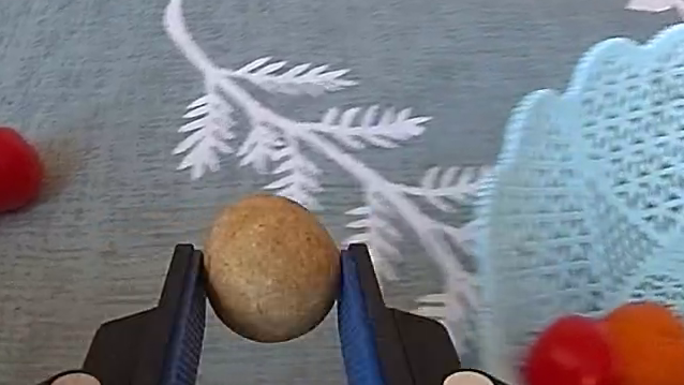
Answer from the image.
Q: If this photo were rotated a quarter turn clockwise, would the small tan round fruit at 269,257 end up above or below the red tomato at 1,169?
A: below
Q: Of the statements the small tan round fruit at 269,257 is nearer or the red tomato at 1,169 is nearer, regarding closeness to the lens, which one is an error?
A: the red tomato is nearer
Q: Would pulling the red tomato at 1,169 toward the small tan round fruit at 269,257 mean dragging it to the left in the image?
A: no
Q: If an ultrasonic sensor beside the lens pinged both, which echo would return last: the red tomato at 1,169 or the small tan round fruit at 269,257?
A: the red tomato
